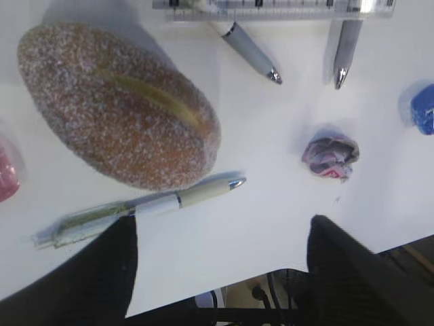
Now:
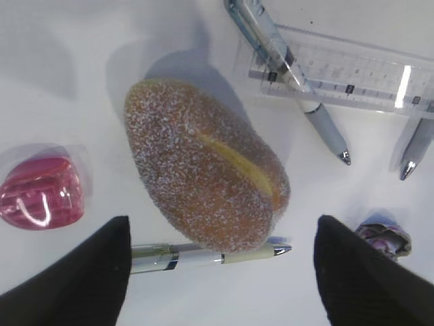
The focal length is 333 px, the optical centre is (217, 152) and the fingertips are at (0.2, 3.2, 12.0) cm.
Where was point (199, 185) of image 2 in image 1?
[109, 123]
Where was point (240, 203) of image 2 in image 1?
[160, 134]
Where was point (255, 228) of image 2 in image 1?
[186, 157]
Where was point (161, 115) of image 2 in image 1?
[54, 59]
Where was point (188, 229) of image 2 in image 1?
[115, 172]
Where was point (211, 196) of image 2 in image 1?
[126, 132]
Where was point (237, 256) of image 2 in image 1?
[191, 197]
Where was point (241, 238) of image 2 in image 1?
[173, 170]
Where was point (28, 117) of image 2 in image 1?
out of view
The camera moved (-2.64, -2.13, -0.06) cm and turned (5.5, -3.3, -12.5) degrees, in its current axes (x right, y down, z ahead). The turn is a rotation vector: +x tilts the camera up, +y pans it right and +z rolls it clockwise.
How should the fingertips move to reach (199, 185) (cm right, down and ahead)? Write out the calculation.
Same point in image 1: (109, 123)
Lens distortion: small
With the camera's turn undone = (109, 123) rotated by (-5.5, 3.3, 12.5) degrees = (136, 135)
Parallax in x = 136 - 199 = -63 px
Pixels from centre = 136 - 217 = -81 px
Depth = (focal length × move right - pixels from centre × move ahead) / parallax = (333 × (-2.64) - (-81) × (-0.06)) / (-63) = (-879.12 - 4.86) / (-63) = -883.98 / (-63) = 14.0 cm
Right of the camera = (x - centre x) × depth / focal length = (199 - 217) × 14.0 / 333 = -0.8 cm
Down from the camera = (y - centre y) × depth / focal length = (185 - 152) × 14.0 / 333 = 1.4 cm
Offset = (right, down, depth) - fingertips = (-0.8, 1.4, 14.0) - (0.2, 3.2, 12.0) = (-1.0, -1.8, 2.0) cm
Between the fingers? no
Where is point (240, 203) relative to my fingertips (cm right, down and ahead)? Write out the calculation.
Same point in image 1: (160, 134)
Lens distortion: small
With the camera's turn undone = (160, 134) rotated by (-5.5, 3.3, 12.5) degrees = (181, 156)
Parallax in x = 181 - 240 = -59 px
Pixels from centre = 181 - 217 = -36 px
Depth = (focal length × move right - pixels from centre × move ahead) / parallax = (333 × (-2.64) - (-36) × (-0.06)) / (-59) = (-879.12 - 2.16) / (-59) = -881.28 / (-59) = 14.9 cm
Right of the camera = (x - centre x) × depth / focal length = (240 - 217) × 14.9 / 333 = 1.0 cm
Down from the camera = (y - centre y) × depth / focal length = (203 - 152) × 14.9 / 333 = 2.3 cm
Offset = (right, down, depth) - fingertips = (1.0, 2.3, 14.9) - (0.2, 3.2, 12.0) = (0.8, -0.9, 2.9) cm
Between the fingers? no
